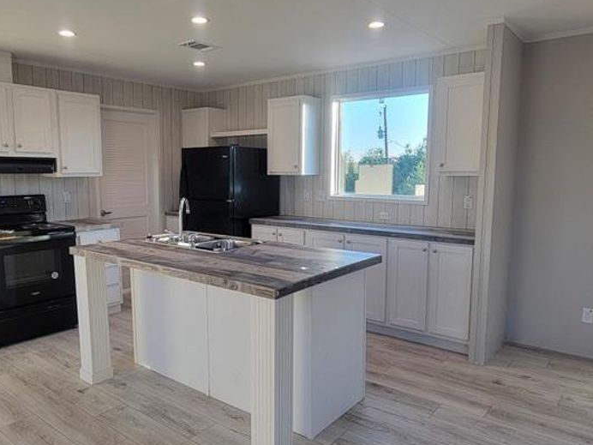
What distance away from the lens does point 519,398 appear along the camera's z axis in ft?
9.95

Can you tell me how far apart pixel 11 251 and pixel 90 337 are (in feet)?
3.91

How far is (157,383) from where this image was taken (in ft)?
10.2

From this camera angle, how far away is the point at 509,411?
9.41 feet

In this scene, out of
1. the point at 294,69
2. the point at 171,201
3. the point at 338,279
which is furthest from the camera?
the point at 171,201

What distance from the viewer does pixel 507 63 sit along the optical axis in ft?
11.2

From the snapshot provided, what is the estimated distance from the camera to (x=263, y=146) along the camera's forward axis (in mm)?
5404

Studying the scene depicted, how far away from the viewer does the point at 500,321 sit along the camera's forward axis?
3.83m

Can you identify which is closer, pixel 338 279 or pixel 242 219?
pixel 338 279

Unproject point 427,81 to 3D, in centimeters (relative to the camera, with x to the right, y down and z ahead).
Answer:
(111, -121, 425)

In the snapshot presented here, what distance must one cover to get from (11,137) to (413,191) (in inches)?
137

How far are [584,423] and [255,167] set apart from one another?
139 inches

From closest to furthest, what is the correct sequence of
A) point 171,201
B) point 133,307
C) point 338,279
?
point 338,279, point 133,307, point 171,201

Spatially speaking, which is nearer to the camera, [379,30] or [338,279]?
[338,279]

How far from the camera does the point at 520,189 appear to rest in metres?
3.84

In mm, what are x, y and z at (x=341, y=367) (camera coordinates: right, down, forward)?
(249, 825, 2741)

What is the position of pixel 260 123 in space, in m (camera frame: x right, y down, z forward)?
(-0.42, -1.09, 5.34)

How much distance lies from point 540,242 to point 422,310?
3.38ft

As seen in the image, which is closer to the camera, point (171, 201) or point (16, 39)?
point (16, 39)

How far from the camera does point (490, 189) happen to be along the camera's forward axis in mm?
3406

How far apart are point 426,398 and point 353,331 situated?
2.24ft

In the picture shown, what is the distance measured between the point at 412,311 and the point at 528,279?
0.92m

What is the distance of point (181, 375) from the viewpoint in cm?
311
